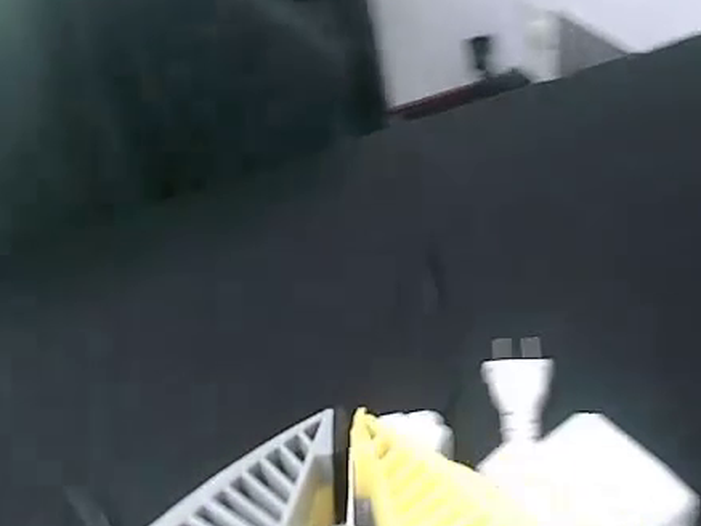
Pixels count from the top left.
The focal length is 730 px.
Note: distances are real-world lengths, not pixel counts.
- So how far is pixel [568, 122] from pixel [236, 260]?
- Somewhere around 0.222 meters.
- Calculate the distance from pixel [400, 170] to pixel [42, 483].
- About 0.259 meters apart.
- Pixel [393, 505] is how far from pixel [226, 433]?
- Just about 0.230 meters.
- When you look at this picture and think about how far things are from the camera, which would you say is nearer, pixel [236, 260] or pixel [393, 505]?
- That's pixel [393, 505].
